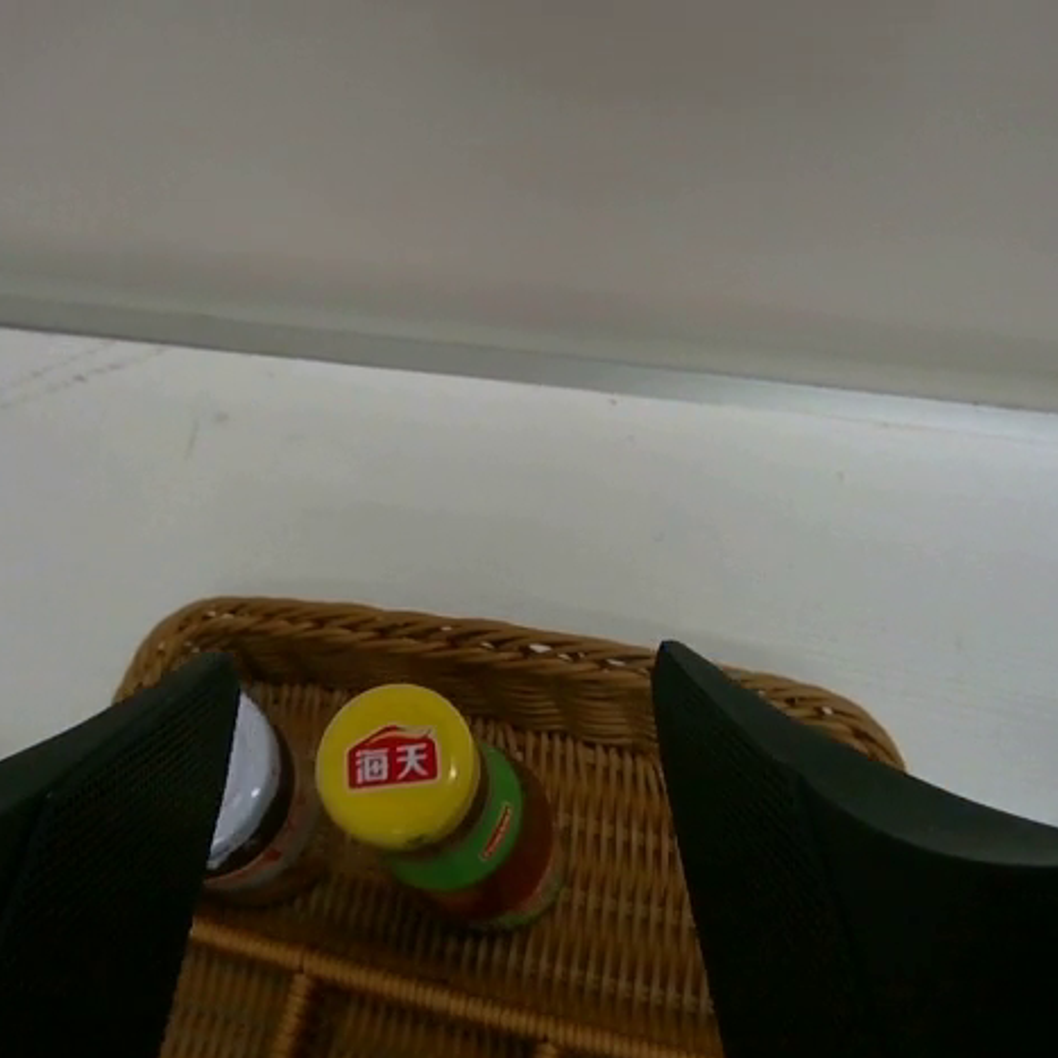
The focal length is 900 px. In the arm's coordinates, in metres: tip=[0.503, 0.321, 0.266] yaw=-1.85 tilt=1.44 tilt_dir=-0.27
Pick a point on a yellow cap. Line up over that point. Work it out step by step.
Yellow cap: at (395, 753)
Where the gripper would land: (493, 784)
Error right in the picture ≈ -0.017 m
Error up in the picture ≈ -0.001 m
Picture right, in the arm's axes = (cos(yaw), sin(yaw)) = (cos(-1.85), sin(-1.85)) = (-0.276, -0.961)
Picture up, in the arm's axes = (-sin(yaw), cos(yaw)) = (0.961, -0.276)
Move = error right * picture right + error up * picture up = -0.017 * (-0.276, -0.961) + (-0.001) * (0.961, -0.276) = (0.004, 0.017) m
Target = tip + move = (0.503, 0.321) + (0.004, 0.017) = (0.507, 0.338) m
Length of the move = sqrt(0.004^2 + 0.017^2) = 0.017 m
Lined up before the move (within 0.02 m)? 0.017 < 0.02, so yes
